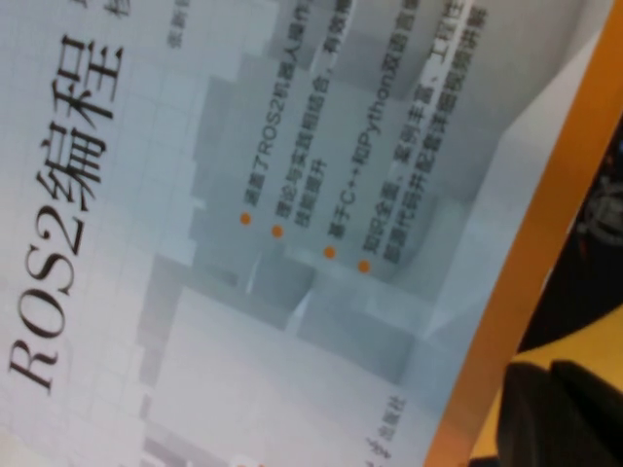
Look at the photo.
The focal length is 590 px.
Q: For this image, determine the depth of the black-and-orange book at (594, 272). Use inches. Just the number.
A: 5.2
Q: The spot at pixel (85, 178) — depth? Use inches. Just the number.
A: 5.9
Q: What's the range from the camera to the spot at pixel (300, 403)? Use inches. Just the number.
A: 5.5
Q: What's the z-distance of the spot at pixel (418, 374) from the camera? Use inches. Just the number.
A: 5.1
Q: I want the depth gap: how far behind the spot at pixel (533, 54) is the spot at pixel (320, 401)? Use inches. Just the number.
A: 1.0
Q: Quick one: depth of the spot at pixel (471, 406)? Use inches. Just the number.
A: 5.0
Q: Give me the direct distance from the spot at pixel (320, 343) to the black-and-orange book at (594, 272). Use inches. Just the number.
A: 2.5
